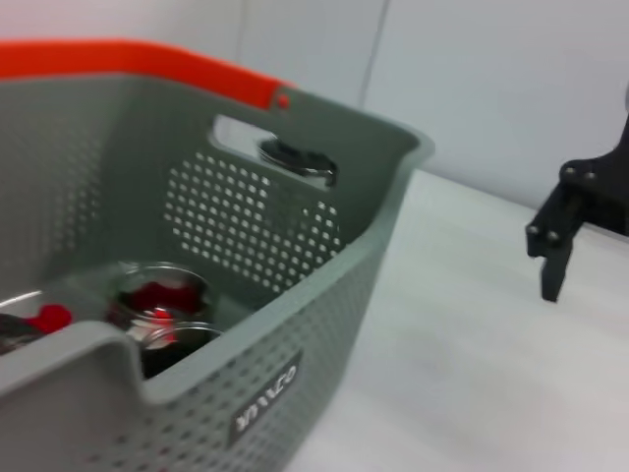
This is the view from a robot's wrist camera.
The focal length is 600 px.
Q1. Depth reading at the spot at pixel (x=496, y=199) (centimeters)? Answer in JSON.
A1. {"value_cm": 88.7}

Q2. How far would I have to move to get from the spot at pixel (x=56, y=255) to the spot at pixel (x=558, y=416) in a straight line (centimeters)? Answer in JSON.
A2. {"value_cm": 40.0}

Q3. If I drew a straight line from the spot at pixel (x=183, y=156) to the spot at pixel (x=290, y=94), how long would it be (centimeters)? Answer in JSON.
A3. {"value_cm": 10.5}

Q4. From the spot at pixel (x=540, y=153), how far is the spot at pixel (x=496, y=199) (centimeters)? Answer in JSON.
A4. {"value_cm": 8.6}

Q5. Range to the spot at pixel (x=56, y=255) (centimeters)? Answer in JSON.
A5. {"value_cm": 45.6}

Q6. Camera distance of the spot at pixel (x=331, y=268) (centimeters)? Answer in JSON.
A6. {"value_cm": 27.0}

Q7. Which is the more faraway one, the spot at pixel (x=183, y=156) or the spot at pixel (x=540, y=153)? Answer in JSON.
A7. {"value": "spot at pixel (x=540, y=153)"}

